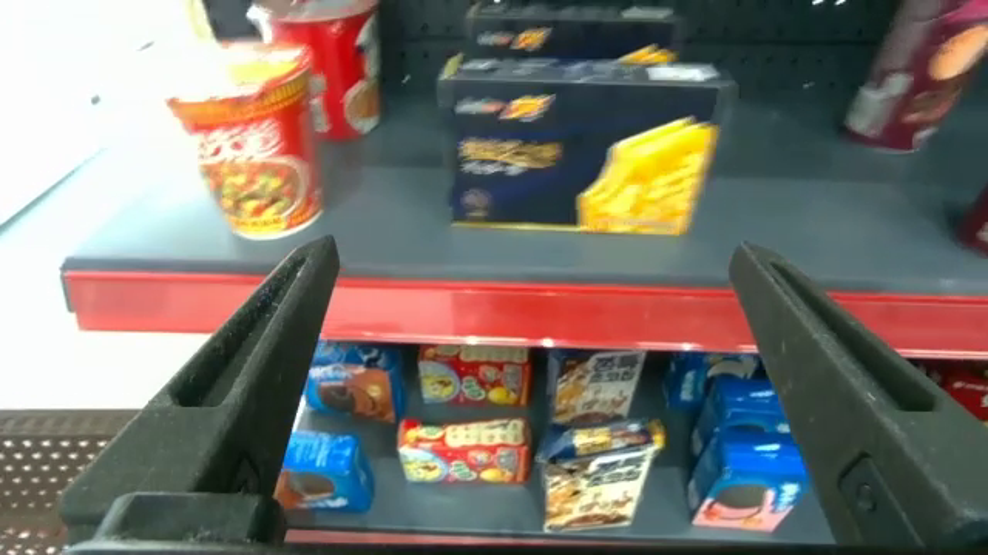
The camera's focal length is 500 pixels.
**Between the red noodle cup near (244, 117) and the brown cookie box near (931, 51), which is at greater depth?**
the brown cookie box

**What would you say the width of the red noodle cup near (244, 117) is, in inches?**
approximately 2.3 in

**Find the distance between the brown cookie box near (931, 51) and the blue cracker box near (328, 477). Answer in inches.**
approximately 24.9 in

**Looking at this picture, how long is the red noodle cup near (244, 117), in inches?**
approximately 4.7 in

